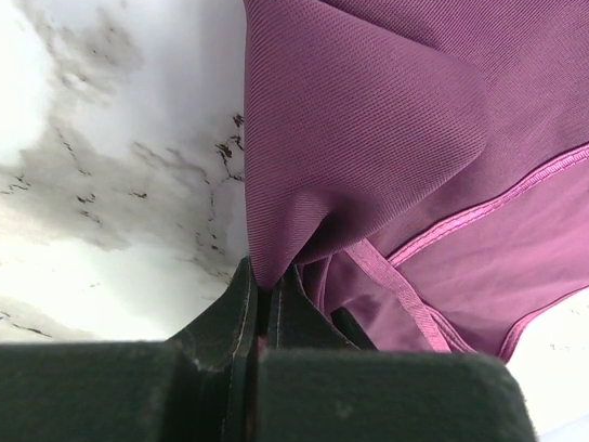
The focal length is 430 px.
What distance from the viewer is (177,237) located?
13.3 cm

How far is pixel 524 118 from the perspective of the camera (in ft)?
0.460

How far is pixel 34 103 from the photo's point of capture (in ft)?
0.298

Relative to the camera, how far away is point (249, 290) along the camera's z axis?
0.111m

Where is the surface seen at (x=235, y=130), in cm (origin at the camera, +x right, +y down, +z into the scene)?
(-1.6, -2.4, 11.1)

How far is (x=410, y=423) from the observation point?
3.0 centimetres

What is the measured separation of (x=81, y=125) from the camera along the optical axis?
9.8cm

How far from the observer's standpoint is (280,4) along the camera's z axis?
8.5 cm

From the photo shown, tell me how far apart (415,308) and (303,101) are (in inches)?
5.73

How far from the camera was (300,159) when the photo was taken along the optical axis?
0.340 feet

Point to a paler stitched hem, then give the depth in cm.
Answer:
[505, 199], 16.8 cm

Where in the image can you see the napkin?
[405, 103]

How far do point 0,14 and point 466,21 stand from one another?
10.4cm

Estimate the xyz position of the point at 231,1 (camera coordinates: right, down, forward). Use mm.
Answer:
(-13, -46, 88)

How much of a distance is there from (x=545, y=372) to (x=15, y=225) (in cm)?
45.5

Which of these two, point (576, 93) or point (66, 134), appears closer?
point (66, 134)

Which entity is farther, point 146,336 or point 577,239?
point 577,239

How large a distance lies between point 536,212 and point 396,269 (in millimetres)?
67

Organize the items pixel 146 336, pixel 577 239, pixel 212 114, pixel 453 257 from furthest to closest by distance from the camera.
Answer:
pixel 577 239, pixel 453 257, pixel 146 336, pixel 212 114
